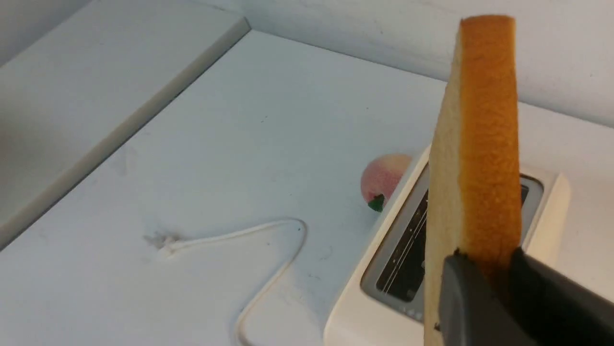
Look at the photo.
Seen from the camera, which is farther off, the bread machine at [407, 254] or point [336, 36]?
point [336, 36]
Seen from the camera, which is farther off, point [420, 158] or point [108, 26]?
point [108, 26]
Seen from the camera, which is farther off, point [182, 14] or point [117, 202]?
point [182, 14]
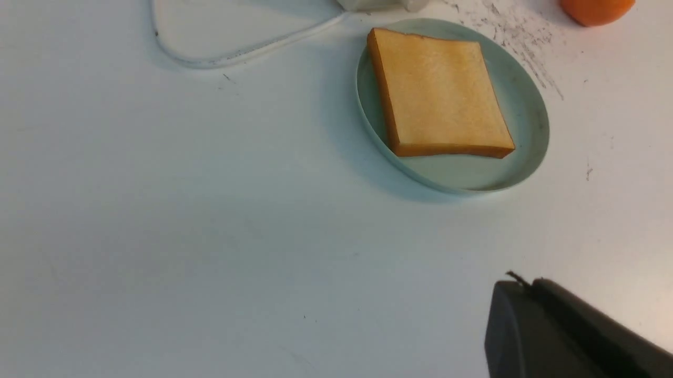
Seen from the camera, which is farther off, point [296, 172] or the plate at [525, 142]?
the plate at [525, 142]
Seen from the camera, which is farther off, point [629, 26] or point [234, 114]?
point [629, 26]
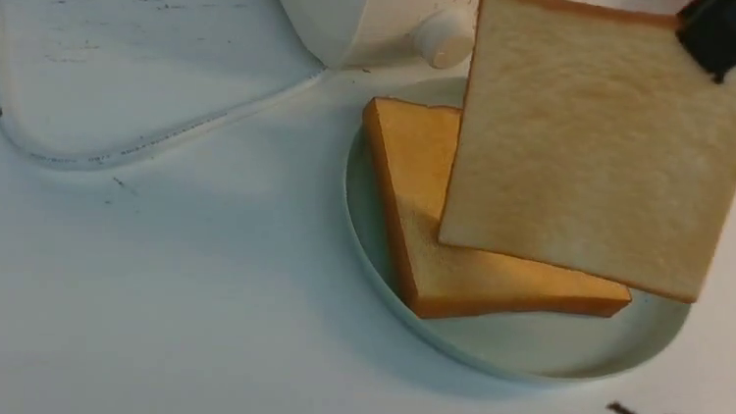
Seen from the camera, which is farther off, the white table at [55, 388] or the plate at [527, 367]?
the plate
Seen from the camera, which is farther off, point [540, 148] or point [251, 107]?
point [251, 107]
